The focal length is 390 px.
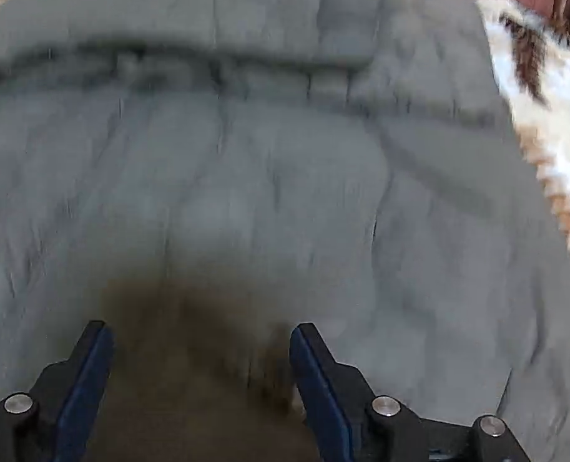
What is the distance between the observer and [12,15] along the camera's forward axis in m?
0.237

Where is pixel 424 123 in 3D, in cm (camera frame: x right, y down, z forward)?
(8.6, -6.3, 21.3)

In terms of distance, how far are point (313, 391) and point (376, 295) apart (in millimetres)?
68

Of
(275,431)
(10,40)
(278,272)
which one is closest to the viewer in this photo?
(275,431)

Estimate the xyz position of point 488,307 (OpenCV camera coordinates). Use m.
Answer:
(0.087, 0.031, 0.143)

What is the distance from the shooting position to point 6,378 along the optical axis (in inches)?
4.53

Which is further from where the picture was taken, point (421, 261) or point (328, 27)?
point (328, 27)

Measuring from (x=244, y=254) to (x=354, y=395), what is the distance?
89mm

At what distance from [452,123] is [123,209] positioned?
0.193 m

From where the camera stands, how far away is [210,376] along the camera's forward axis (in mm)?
129

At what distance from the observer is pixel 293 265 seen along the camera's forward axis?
15.7 centimetres

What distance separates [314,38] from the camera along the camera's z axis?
0.690ft

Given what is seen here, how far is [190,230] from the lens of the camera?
6.54 inches

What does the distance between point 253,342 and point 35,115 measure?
8.29 inches

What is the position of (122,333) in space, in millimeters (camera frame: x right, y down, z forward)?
(-62, 40, 135)

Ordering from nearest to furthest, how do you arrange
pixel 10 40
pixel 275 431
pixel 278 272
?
1. pixel 275 431
2. pixel 278 272
3. pixel 10 40

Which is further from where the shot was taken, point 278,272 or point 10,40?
point 10,40

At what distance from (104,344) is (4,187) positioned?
14.6 cm

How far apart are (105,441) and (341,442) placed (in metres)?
0.090

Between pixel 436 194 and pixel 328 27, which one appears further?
pixel 328 27

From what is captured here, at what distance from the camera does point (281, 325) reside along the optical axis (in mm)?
142

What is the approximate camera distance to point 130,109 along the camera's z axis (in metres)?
0.219

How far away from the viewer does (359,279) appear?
0.505ft
